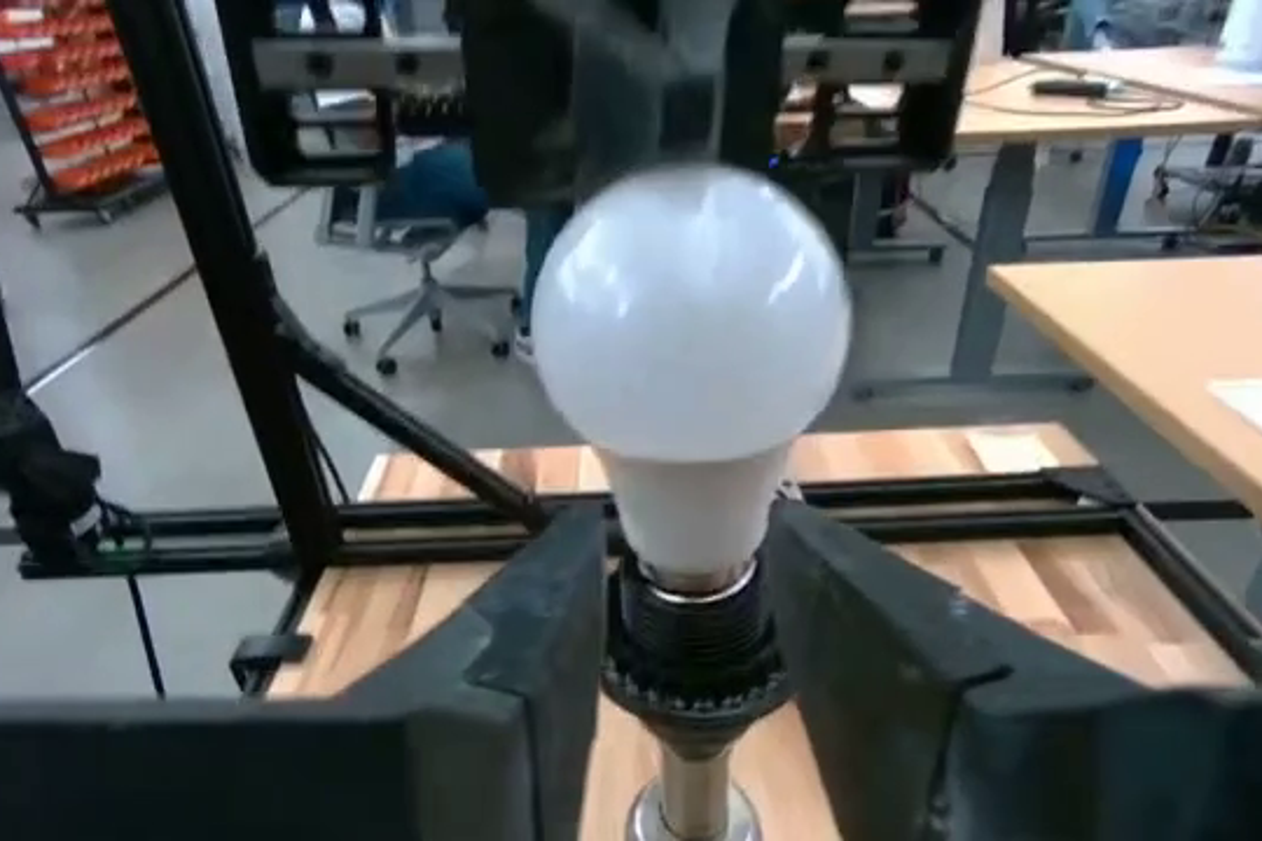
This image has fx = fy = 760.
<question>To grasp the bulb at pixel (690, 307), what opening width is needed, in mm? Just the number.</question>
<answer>49</answer>
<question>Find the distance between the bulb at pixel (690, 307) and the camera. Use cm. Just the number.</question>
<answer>11.3</answer>
